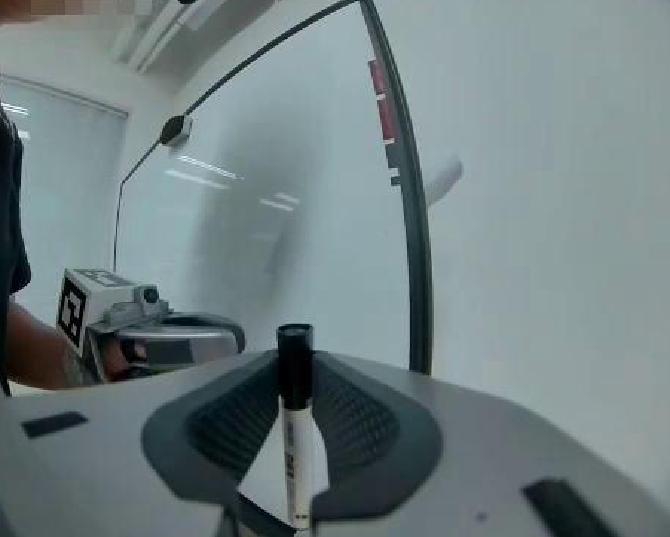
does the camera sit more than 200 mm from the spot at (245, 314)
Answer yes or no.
Yes.
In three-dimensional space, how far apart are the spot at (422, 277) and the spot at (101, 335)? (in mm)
302 mm.
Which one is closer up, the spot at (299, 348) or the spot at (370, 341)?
The spot at (299, 348).
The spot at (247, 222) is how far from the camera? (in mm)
320 mm.
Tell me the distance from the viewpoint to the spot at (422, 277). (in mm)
210 mm.
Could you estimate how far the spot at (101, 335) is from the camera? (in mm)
135 mm.
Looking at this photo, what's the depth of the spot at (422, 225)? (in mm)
210 mm.
